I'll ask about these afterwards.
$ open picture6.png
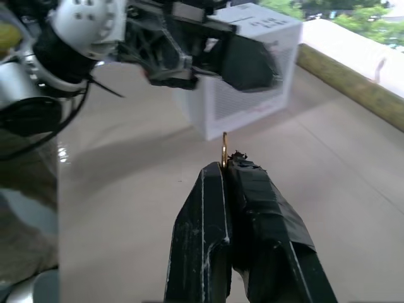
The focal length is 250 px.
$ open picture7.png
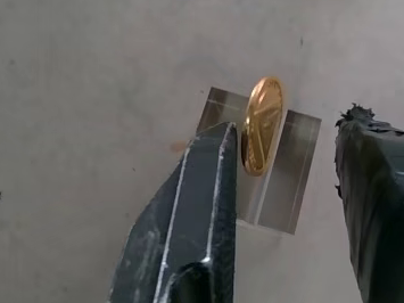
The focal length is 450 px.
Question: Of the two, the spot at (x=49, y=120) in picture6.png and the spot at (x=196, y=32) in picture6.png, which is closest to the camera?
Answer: It's the spot at (x=196, y=32) in picture6.png.

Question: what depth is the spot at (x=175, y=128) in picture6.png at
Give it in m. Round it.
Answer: Roughly 0.42 m.

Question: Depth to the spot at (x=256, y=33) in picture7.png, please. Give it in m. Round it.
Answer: Approximately 0.15 m.

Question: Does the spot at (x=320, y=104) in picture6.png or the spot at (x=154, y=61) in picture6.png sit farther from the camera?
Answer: The spot at (x=320, y=104) in picture6.png, it's more distant.

